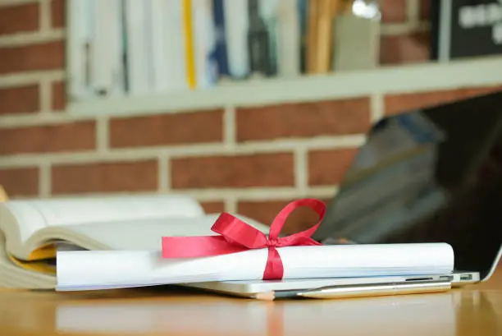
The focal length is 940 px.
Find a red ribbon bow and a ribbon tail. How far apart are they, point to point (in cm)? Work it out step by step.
Red ribbon bow: pixel (246, 239), depth ≈ 76.5 cm
Ribbon tail: pixel (198, 246), depth ≈ 75.5 cm
Offset across the image ≈ 3.9 cm
Depth offset = 76.5 − 75.5 = 1.0 cm
Straight-line distance = √(offset across the image² + depth offset²) = √(3.9² + 1.0²) = 4.0 cm
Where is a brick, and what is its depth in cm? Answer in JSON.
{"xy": [303, 120], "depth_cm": 136.2}
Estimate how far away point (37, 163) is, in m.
1.56
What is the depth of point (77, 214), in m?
1.01
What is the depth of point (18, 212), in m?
0.92
